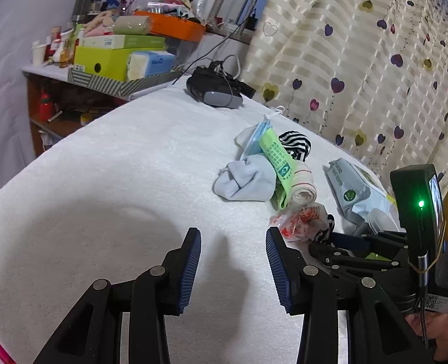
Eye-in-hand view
[INFO] depth to the point at (x=161, y=308): 6.0cm
[INFO] depth to the heart-patterned curtain at (x=361, y=59): 52.8cm
[INFO] depth to the dark headset at (x=213, y=88): 42.2cm
